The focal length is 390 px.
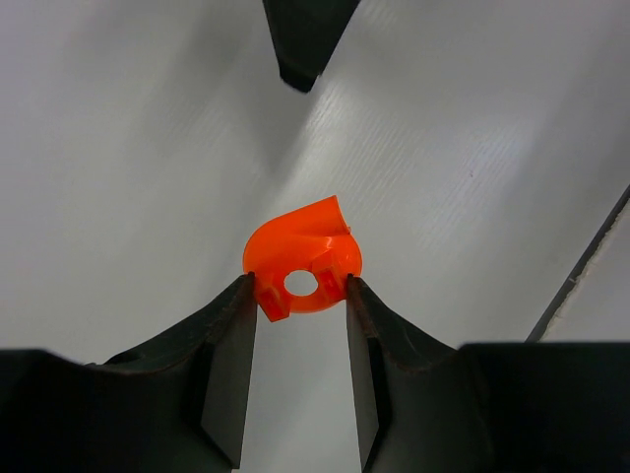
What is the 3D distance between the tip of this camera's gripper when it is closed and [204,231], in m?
0.168

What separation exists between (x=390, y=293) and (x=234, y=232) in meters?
0.134

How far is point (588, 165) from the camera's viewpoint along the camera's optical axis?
326 millimetres

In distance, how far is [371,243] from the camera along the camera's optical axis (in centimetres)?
31.0

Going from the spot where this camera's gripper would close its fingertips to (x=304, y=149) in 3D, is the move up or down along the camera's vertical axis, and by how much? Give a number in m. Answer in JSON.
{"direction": "up", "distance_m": 0.086}

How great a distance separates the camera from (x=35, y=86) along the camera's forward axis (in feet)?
0.895

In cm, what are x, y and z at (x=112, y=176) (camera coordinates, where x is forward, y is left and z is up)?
(28.3, 15.2, 4.4)

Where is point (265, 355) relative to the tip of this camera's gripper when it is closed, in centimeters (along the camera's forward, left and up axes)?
(15.8, 3.6, -7.6)

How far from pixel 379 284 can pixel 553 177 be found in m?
0.174

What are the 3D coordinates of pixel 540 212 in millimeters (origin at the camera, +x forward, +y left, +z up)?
(325, -188, 21)

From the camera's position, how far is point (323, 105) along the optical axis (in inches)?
11.69

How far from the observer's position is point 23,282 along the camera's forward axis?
28.2 centimetres

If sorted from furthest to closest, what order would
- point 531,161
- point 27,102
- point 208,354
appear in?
point 531,161 > point 27,102 > point 208,354

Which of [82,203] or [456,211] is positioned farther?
[456,211]

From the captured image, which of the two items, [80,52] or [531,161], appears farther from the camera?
[531,161]

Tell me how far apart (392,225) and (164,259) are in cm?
17.9

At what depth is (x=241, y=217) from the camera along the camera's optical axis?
0.973ft

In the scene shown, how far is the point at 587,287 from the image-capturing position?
330mm

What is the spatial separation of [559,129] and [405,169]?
0.139m

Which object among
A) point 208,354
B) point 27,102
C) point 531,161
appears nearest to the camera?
point 208,354

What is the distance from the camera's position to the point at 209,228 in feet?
0.966

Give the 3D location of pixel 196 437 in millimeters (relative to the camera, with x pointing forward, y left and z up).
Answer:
(73, 23, -38)

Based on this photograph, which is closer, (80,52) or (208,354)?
(208,354)

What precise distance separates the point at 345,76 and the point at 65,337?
0.291 m

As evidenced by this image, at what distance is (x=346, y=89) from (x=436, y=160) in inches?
3.60

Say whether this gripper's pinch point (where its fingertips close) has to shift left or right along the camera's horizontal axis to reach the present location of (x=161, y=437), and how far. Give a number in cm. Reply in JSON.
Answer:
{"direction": "left", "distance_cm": 1.9}

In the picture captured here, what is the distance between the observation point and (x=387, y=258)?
1.025 feet
